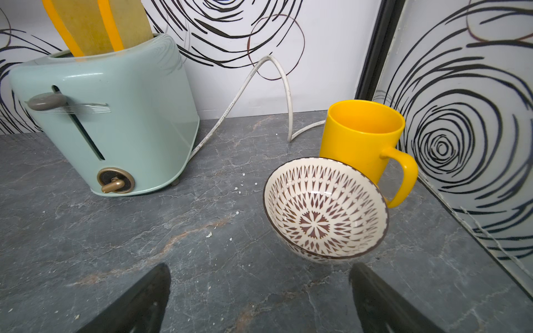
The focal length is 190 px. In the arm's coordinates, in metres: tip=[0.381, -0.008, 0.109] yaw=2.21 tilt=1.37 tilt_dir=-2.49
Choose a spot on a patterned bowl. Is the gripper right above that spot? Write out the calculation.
Patterned bowl: at (326, 209)
Where the gripper would land: (268, 330)
Gap right in the picture ≈ 0.072 m
Gap up in the picture ≈ 0.100 m
Picture right, in the arm's axes = (cos(yaw), sin(yaw)) = (cos(2.21), sin(2.21)) = (-0.597, 0.803)
Picture up, in the arm's axes = (-sin(yaw), cos(yaw)) = (-0.803, -0.597)
Move = gap right × picture right + gap up × picture up = 0.072 × (-0.597, 0.803) + 0.100 × (-0.803, -0.597) = (-0.123, -0.002) m
Goal = tip + move = (0.381, -0.008) + (-0.123, -0.002) = (0.258, -0.010) m
Length of the move = √((-0.123)² + (-0.002)²) = 0.123 m
Lined up (within 0.02 m)? 0.123 ≥ 0.02, so no
